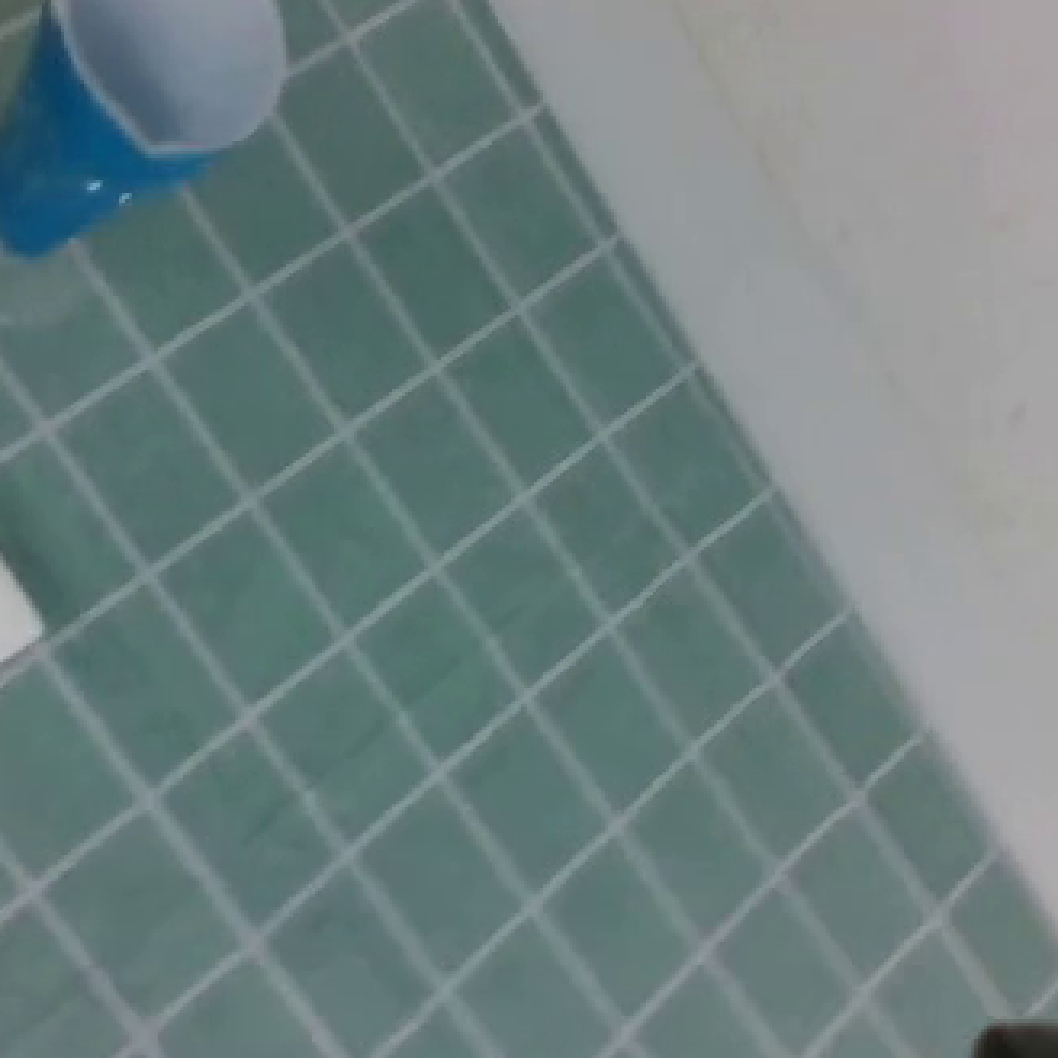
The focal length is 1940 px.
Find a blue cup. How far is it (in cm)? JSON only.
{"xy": [155, 72], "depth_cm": 47.0}
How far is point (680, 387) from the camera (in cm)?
65.1
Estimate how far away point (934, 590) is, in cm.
64.5
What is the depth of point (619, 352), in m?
0.642
